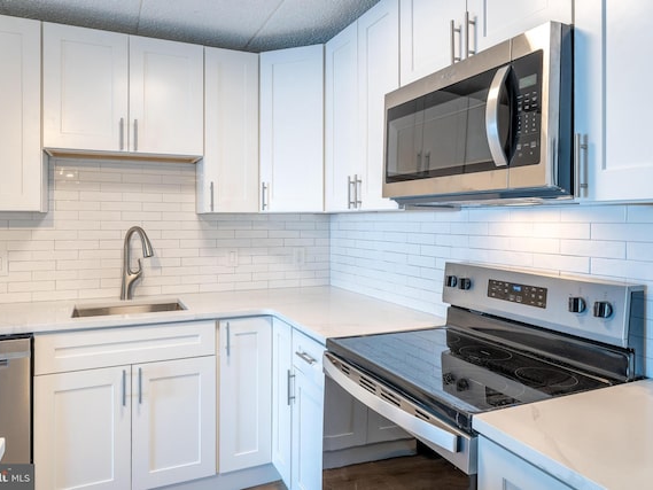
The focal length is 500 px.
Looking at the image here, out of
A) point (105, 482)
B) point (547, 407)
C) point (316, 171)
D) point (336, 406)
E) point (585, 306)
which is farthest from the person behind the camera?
point (316, 171)

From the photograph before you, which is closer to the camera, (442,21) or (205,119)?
(442,21)

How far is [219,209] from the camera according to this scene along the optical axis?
2624 mm

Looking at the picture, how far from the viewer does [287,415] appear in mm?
2221

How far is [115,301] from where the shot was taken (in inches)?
102

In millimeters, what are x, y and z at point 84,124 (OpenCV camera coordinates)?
(-1124, -559, 2317)

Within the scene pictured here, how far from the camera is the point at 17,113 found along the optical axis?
2.19 m

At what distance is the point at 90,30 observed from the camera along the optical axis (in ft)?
7.60

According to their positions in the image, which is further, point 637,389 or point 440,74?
point 440,74

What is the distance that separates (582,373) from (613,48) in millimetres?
861

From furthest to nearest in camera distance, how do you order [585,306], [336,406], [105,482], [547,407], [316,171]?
[316,171]
[105,482]
[336,406]
[585,306]
[547,407]

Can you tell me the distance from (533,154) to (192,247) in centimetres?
207

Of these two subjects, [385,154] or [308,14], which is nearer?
[385,154]

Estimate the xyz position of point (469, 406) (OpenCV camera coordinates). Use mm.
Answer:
(330, 372, 1155)

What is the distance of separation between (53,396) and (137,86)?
1.44 meters

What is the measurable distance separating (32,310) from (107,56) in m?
1.22

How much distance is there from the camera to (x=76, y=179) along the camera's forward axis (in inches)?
101

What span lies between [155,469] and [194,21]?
2.09 meters

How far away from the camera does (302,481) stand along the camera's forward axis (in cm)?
204

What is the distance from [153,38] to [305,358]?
1790 millimetres

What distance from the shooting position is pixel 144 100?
7.97 ft

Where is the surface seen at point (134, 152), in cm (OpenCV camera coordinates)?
(-93, -45, 242)

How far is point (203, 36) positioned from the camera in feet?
8.60
